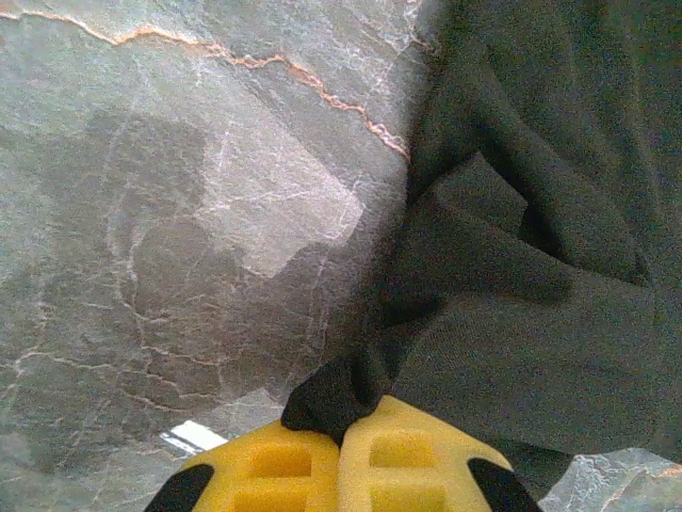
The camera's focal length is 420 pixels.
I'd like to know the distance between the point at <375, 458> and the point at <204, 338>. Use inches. about 2.0 inches
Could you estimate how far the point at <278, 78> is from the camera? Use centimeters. about 9.5 centimeters
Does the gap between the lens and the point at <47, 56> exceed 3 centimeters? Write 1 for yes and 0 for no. 1
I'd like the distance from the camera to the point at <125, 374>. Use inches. about 3.6 inches
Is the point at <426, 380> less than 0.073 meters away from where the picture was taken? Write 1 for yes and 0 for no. 0
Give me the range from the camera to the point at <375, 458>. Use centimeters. about 6.9 centimeters
